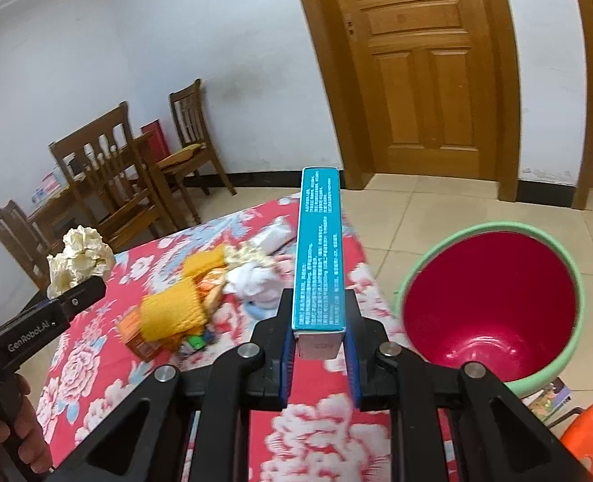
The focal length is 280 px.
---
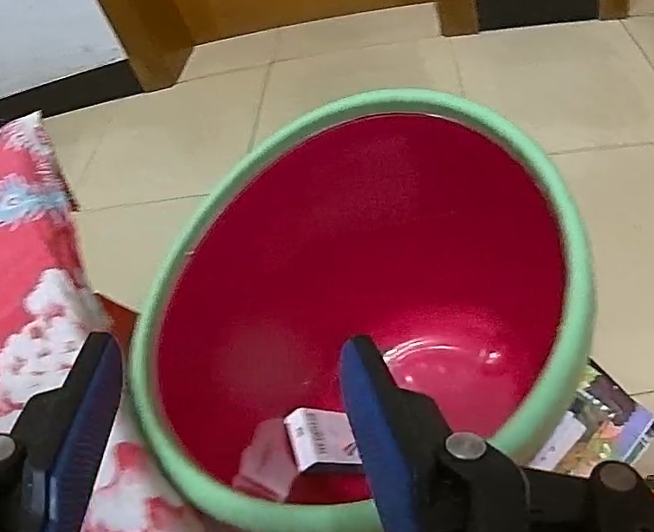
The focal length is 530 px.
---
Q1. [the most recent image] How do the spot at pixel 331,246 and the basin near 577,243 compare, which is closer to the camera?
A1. basin near 577,243

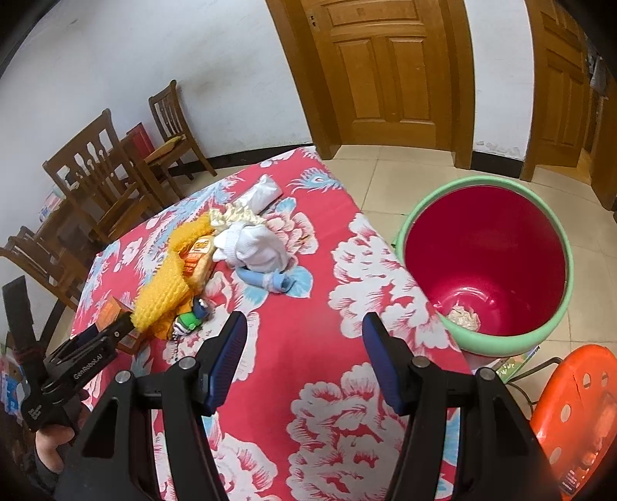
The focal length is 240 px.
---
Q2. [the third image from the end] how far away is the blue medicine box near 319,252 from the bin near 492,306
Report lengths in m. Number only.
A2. 0.44

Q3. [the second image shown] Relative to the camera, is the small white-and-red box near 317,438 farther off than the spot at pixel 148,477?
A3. Yes.

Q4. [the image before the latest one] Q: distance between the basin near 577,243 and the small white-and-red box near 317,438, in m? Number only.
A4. 0.26

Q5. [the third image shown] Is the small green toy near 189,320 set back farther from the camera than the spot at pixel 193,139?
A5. No.

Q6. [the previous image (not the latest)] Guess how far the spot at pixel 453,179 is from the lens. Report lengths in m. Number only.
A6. 0.33

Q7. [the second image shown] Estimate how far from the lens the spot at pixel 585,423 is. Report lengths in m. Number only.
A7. 0.41

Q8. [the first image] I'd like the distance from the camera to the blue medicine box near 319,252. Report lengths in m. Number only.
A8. 0.11

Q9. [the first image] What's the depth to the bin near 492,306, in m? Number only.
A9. 0.38

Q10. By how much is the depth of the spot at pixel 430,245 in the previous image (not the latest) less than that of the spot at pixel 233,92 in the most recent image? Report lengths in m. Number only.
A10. 0.87

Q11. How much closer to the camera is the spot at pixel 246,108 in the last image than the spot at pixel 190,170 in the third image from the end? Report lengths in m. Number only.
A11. 0.37

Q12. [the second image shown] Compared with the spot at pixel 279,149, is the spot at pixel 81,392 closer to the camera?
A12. Yes.

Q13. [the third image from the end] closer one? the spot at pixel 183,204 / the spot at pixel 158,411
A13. spot at pixel 158,411

